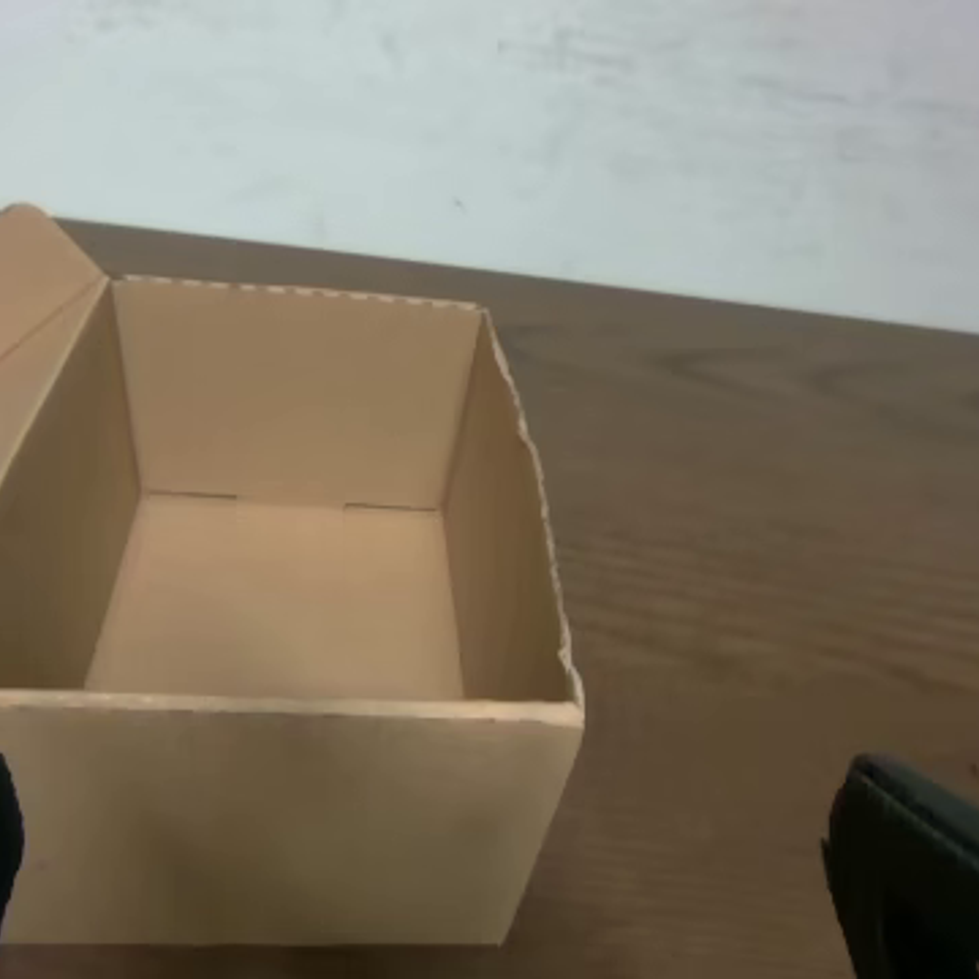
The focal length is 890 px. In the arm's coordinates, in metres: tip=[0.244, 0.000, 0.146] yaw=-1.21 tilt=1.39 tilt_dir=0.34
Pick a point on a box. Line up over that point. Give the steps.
Box: pixel (129, 526)
Going straight down, the gripper lands: below the picture
Offset right in the picture ~ -0.096 m
Offset up in the picture ~ 0.216 m
Picture right, in the arm's axes = (cos(yaw), sin(yaw)) = (cos(-1.21), sin(-1.21)) = (0.353, -0.936)
Picture up, in the arm's axes = (-sin(yaw), cos(yaw)) = (0.936, 0.353)
Move = offset right * picture right + offset up * picture up = -0.096 * (0.353, -0.936) + 0.216 * (0.936, 0.353) = (0.168, 0.166) m
New position = tip + move = (0.244, 0.000) + (0.168, 0.166) = (0.412, 0.166) m
Distance to move = sqrt(0.168**2 + 0.166**2) = 0.236 m
Lined up already (within 0.02 m)? 0.236 >= 0.02, so no
